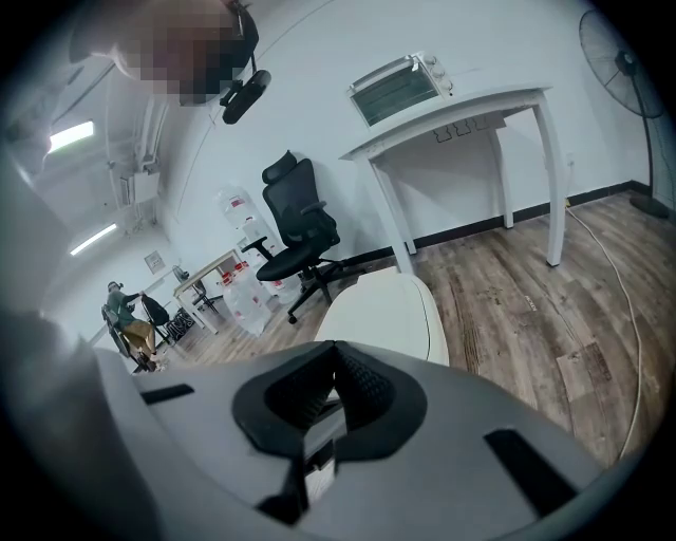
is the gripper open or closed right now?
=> closed, the tips are touching
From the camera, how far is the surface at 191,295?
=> ~105.6 in
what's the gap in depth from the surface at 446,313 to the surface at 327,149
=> ~16.4 in
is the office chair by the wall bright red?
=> no, the office chair by the wall is black.
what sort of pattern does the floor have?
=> it has a wood plank pattern with streaky brown and grey grain.
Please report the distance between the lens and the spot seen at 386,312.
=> ~10.9 in
